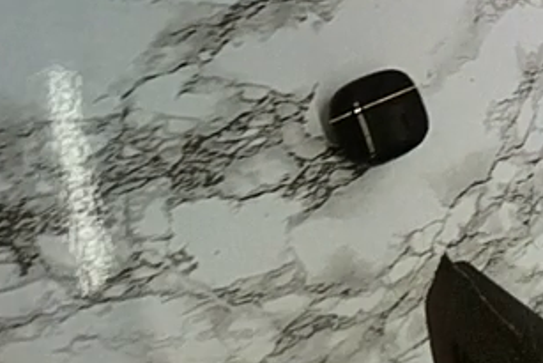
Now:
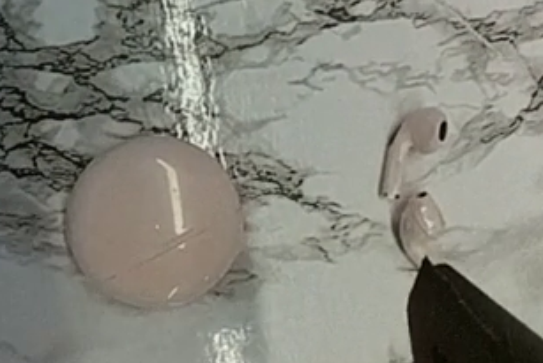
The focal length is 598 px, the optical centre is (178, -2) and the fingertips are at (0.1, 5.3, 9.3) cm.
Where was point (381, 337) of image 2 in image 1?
out of view
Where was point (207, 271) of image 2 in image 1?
out of view
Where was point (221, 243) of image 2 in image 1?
out of view
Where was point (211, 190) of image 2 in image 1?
out of view
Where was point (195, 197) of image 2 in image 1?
out of view
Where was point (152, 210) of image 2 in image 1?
out of view
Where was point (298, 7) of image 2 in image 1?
[59, 294]
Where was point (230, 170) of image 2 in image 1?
out of view
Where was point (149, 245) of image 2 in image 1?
out of view
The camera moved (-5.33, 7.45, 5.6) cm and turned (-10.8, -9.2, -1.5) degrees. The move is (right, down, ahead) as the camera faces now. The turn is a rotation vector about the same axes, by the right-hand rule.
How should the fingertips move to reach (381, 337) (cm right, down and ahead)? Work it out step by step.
Match in image 1: out of view, so can't triangulate
Depth ≈ 17.0 cm
Right of the camera ≈ 6.8 cm
Down from the camera ≈ 11.3 cm
From the fingertips = (right, down, depth) - fingertips = (6.8, 11.3, 17.0) - (0.1, 5.3, 9.3) = (6.7, 6.0, 7.7) cm
If I closed now, would that point be between the fingertips? no
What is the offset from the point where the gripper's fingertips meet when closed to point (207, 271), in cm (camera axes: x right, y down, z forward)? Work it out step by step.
Match in image 1: out of view, so can't triangulate
Depth ≈ 15.8 cm
Right of the camera ≈ 0.8 cm
Down from the camera ≈ 7.8 cm
From the fingertips = (right, down, depth) - fingertips = (0.8, 7.8, 15.8) - (0.1, 5.3, 9.3) = (0.7, 2.5, 6.5) cm
If I closed now, would that point be between the fingertips? no
